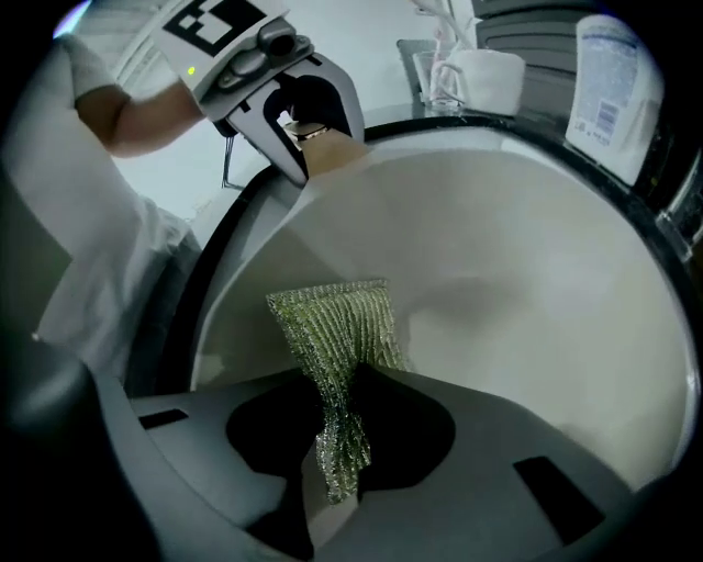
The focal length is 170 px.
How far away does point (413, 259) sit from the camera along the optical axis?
0.419 ft

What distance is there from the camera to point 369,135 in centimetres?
14.4

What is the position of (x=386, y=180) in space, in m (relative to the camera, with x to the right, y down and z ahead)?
(0.024, -0.067, 0.099)

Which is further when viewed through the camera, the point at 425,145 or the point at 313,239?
the point at 425,145

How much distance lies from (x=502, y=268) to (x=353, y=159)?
0.501 feet

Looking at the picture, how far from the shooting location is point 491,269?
0.119 metres

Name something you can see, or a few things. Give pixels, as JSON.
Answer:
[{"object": "green mesh scrubber", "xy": [335, 324]}]

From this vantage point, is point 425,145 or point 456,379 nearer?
point 456,379

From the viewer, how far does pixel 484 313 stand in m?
0.115

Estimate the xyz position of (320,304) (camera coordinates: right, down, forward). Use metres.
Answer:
(-0.018, 0.015, 0.104)

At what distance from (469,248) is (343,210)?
0.110 metres

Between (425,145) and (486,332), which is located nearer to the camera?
(486,332)

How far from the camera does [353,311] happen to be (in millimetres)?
110

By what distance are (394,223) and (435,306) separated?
0.249 feet

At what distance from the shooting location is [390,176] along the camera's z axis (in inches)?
3.88

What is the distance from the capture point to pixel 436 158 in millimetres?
92

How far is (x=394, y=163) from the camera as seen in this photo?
3.84 inches
